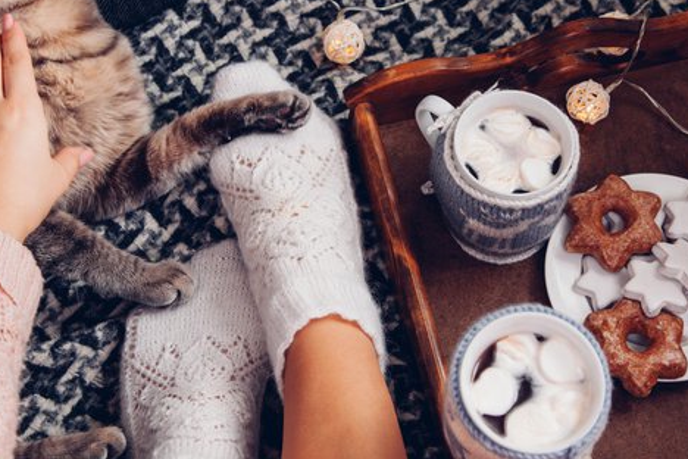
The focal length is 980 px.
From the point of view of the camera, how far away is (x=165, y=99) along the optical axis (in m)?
1.25

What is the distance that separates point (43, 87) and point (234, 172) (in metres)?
0.24

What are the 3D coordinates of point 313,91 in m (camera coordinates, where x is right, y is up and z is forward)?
(-0.04, 0.17, 1.22)

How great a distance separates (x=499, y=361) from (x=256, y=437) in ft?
1.38

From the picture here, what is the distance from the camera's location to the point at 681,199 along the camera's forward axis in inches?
39.5

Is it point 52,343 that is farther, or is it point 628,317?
point 52,343

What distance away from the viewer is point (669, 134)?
106cm

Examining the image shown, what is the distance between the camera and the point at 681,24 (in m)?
1.03

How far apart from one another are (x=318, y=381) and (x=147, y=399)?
0.24 metres

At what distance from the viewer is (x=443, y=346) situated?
101cm

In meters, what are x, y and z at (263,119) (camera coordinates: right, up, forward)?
(-0.09, 0.13, 1.12)

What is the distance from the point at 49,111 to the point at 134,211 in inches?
6.2

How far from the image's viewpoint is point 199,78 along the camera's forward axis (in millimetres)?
1244

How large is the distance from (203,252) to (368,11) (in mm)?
364

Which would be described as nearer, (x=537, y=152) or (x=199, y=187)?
(x=537, y=152)

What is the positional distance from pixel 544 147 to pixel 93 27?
23.0 inches

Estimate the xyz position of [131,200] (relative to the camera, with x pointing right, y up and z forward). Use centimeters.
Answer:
(-25, 4, 119)

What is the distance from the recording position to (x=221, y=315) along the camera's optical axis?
1.18 metres

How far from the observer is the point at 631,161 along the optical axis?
105 cm

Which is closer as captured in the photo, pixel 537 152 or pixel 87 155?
pixel 537 152

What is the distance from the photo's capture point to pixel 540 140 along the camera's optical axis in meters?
0.89
